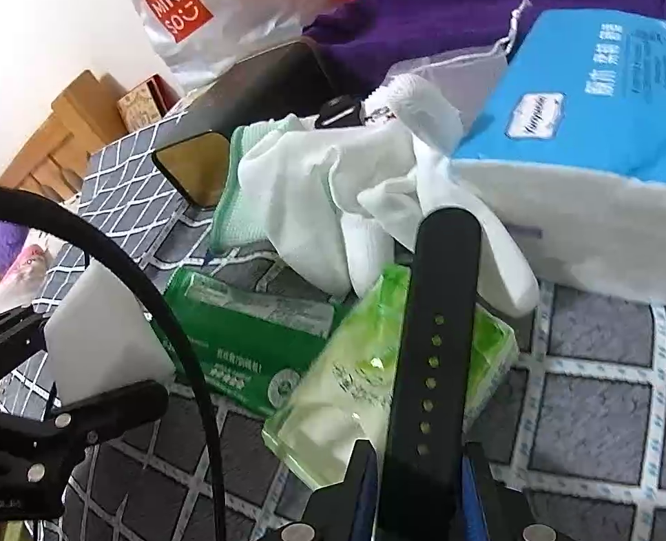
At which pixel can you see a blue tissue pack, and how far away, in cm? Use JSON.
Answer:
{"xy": [602, 153], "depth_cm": 10.0}

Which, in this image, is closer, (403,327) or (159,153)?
(403,327)

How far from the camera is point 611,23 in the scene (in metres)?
0.146

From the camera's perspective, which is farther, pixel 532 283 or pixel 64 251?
pixel 64 251

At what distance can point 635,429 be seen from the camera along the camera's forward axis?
0.322 ft

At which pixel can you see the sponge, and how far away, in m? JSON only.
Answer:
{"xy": [100, 340], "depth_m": 0.162}

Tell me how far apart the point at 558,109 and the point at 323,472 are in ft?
0.440

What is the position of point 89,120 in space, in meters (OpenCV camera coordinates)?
(-0.606, -0.387, 0.873)

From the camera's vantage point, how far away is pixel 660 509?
7.9 centimetres

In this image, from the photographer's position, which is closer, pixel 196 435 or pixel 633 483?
pixel 633 483

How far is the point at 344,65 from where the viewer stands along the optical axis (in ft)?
0.959

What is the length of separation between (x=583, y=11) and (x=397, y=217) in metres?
0.161

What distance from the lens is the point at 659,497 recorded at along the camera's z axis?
81 mm

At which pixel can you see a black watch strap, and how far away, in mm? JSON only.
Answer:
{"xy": [437, 325], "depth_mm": 115}

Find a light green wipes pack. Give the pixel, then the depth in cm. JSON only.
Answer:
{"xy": [341, 388], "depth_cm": 12.0}

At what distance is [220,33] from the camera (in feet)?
1.558

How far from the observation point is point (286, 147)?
16.3 cm

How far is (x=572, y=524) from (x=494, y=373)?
5.3 centimetres

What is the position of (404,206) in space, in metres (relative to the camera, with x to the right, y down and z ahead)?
(0.024, -0.022, 0.145)

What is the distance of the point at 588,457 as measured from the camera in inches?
3.99

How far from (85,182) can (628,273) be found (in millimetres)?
634
